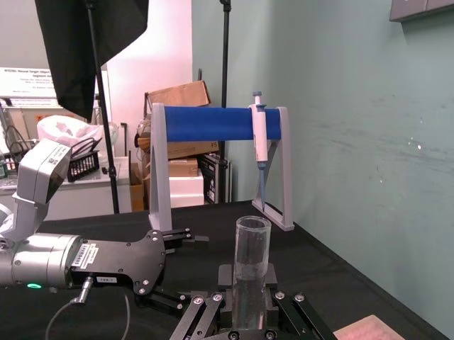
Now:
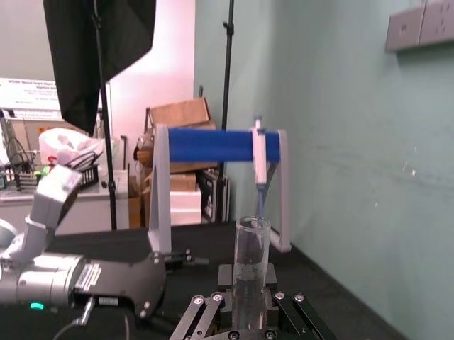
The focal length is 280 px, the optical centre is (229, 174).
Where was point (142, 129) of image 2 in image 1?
[142, 116]
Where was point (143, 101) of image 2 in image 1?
[141, 87]
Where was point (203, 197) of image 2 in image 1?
[205, 182]
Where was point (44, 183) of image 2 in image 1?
[29, 155]
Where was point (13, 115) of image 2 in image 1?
[10, 104]
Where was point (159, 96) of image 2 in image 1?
[158, 81]
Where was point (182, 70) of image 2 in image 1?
[180, 53]
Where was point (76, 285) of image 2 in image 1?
[73, 264]
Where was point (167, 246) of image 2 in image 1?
[168, 226]
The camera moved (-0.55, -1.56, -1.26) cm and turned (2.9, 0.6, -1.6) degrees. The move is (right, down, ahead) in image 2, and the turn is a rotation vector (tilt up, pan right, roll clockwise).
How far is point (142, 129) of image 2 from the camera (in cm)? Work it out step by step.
Same point in image 1: (142, 116)
Lens distortion: small
Without the rotation = (142, 116) rotated by (-2.9, -0.6, 1.6) degrees = (141, 128)
Shift in x = 141 - 142 = -1 px, too small to triangulate
Depth by eye ≈ 250.0 cm
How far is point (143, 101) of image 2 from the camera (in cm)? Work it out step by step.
Same point in image 1: (141, 87)
Lens distortion: small
Without the rotation = (141, 87) rotated by (-2.9, -0.6, 1.6) degrees = (141, 100)
Shift in x = 141 - 143 = -2 px, too small to triangulate
Depth by eye ≈ 244.8 cm
